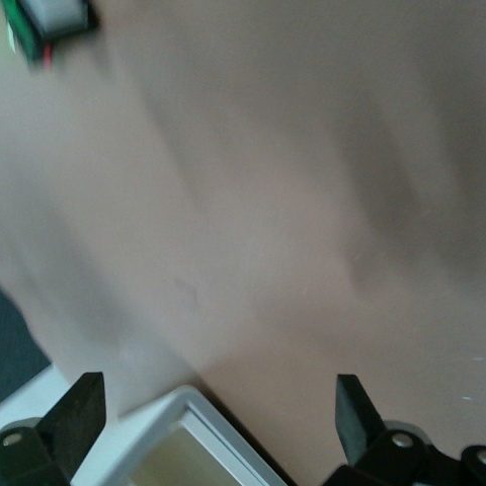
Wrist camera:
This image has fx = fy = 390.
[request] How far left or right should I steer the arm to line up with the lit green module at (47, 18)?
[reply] left by 74 mm
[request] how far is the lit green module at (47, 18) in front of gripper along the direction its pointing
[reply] 14 mm
